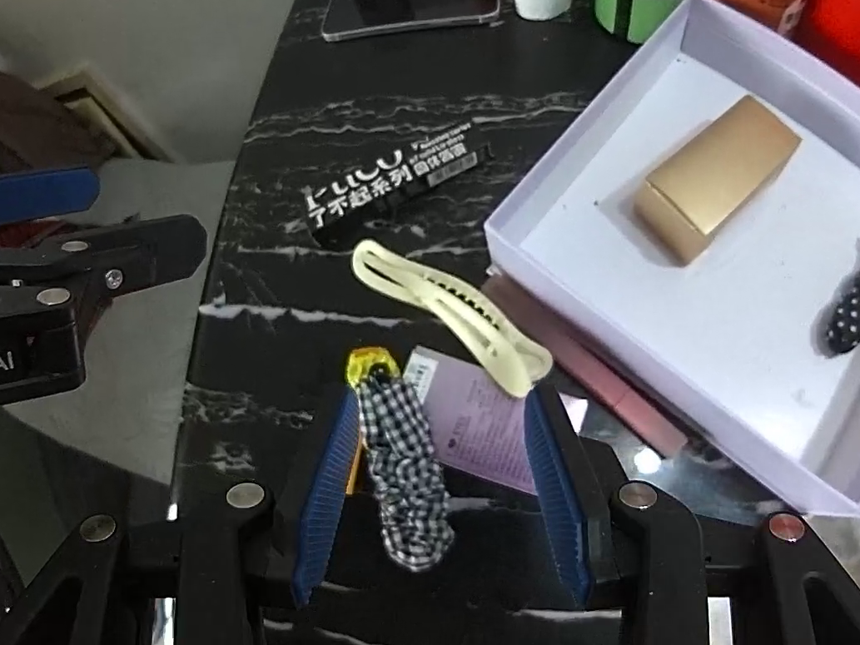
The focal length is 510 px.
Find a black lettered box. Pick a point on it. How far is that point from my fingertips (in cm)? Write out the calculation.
Where the fingertips would meet: pixel (446, 401), depth ≈ 12.9 cm
Black lettered box: pixel (399, 193), depth ≈ 30.2 cm
Ahead = object depth - fingertip depth = 30.2 - 12.9 = 17.3 cm
Right of the fingertips ≈ -2.7 cm
Down from the fingertips ≈ -7.6 cm
Total distance = sqrt(ahead^2 + right^2 + down^2) = sqrt(17.3^2 + (-2.7)^2 + (-7.6)^2) = 19.1 cm
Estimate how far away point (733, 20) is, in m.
0.263
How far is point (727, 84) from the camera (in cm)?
30.0
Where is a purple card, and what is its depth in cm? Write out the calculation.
Position in the image: (486, 434)
Edges: (456, 470), (489, 379)
Size in the image = sqrt((489 - 456)^2 + (470 - 379)^2) = 97 px
Actual size ≈ 4.7 cm
Distance = focal length * actual size / size in the image = 510 * 4.7 / 97 = 24.7 cm
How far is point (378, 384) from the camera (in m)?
0.226
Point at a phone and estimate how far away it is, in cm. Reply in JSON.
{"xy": [411, 6], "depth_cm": 37.6}
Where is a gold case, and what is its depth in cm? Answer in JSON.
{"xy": [715, 193], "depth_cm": 23.1}
